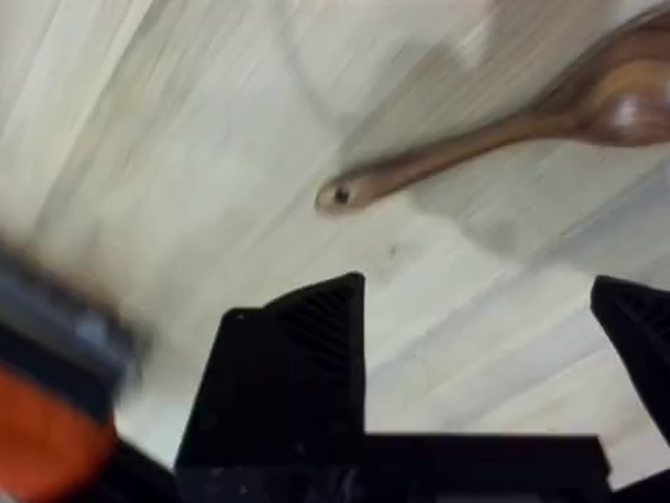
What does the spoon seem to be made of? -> Brown wood
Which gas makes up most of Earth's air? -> Nitrogen
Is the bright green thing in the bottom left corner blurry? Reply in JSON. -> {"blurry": true, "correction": "The bright thing in the bottom left corner is orange, not green."}
Farther one, point (444,306) or point (536,173)? -> Point (444,306).
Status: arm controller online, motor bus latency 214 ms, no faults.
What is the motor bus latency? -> The motor bus latency is 214 ms.
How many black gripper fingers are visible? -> Two black gripper fingers are visible.
Where along the depth axis is point (567,386), counting from the camera? No need to be exact. -> 37 centimeters.
Point (377,410) or point (571,375): which one is nearer the camera? -> Point (571,375).
Judging by depth only, is point (85,53) nearer to the viewer than the spoon at (592,104)? -> No.
